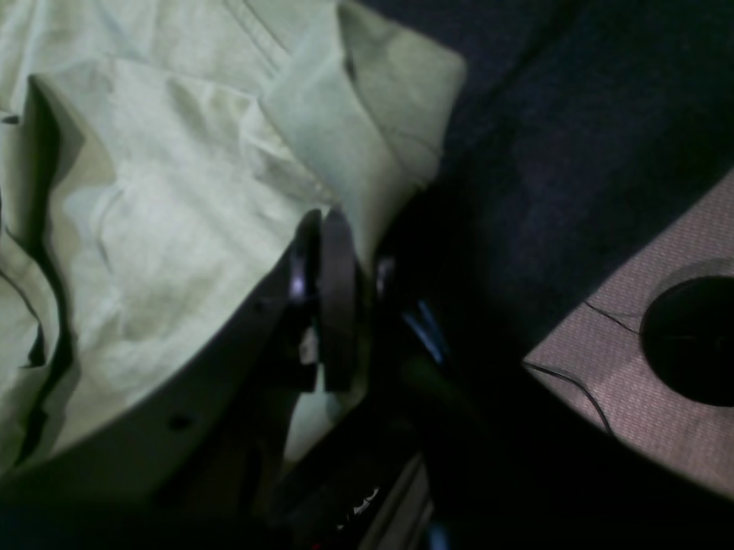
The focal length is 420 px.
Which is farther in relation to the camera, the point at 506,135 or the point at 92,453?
the point at 506,135

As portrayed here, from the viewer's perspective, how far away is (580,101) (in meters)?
0.110

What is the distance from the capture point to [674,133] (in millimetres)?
105

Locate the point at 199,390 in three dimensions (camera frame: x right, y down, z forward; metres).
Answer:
(-0.025, 0.017, 0.061)

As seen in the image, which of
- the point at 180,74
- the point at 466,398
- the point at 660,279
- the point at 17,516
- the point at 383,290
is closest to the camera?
the point at 17,516

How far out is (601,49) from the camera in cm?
10.6

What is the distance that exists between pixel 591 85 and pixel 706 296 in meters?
0.727

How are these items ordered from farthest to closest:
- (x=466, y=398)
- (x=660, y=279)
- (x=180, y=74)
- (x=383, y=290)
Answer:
(x=660, y=279) → (x=180, y=74) → (x=383, y=290) → (x=466, y=398)

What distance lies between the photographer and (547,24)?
0.110m

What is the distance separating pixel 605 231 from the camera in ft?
0.385

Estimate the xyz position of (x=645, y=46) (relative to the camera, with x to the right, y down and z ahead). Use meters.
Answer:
(0.067, -0.055, 0.102)

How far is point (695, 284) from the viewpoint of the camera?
0.665 meters

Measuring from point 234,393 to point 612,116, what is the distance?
11.0cm

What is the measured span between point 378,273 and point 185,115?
0.109 metres

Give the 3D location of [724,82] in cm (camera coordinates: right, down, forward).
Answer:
(8.3, -4.5, 9.9)

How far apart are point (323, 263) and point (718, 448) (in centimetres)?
87.9

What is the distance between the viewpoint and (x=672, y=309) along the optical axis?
680mm

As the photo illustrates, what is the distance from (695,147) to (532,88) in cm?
4.2

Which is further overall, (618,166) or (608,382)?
(608,382)

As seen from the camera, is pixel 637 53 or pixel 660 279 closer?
pixel 637 53

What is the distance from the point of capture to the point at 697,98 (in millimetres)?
101

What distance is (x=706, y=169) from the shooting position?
111mm
